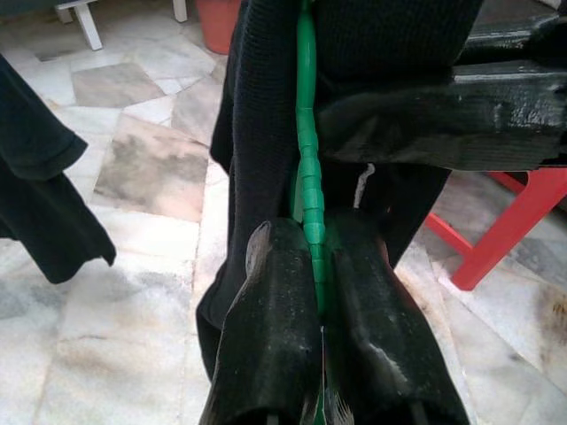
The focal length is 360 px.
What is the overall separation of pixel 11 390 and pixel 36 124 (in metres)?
0.614

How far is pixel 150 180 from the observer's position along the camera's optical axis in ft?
3.437

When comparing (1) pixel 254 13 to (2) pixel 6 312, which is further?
(2) pixel 6 312

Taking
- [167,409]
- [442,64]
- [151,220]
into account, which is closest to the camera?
[442,64]

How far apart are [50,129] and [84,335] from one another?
0.547 m

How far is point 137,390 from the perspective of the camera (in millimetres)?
738

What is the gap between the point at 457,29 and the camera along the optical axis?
0.075m

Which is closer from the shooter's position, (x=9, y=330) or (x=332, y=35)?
(x=332, y=35)

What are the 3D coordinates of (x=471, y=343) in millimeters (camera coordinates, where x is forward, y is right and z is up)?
(888, 465, -335)

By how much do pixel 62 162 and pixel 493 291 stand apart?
1.056 metres

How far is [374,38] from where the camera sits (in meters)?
0.078

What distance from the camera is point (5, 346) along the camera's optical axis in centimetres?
75.8

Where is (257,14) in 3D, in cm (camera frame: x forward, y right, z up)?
(8.1, -0.7, 4.5)

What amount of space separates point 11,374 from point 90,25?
1.175m

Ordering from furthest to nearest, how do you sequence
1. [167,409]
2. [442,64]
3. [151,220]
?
[151,220]
[167,409]
[442,64]

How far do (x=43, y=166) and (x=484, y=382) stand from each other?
0.983 metres

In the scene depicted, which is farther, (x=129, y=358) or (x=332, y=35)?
(x=129, y=358)

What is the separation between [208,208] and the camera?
1.013m

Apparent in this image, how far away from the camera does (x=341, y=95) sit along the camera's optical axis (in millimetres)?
87

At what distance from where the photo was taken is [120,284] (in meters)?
0.862

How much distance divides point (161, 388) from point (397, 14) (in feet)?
2.757

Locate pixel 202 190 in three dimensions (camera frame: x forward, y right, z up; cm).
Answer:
(104.5, -24.7, 5.9)

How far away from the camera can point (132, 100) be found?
123.6cm
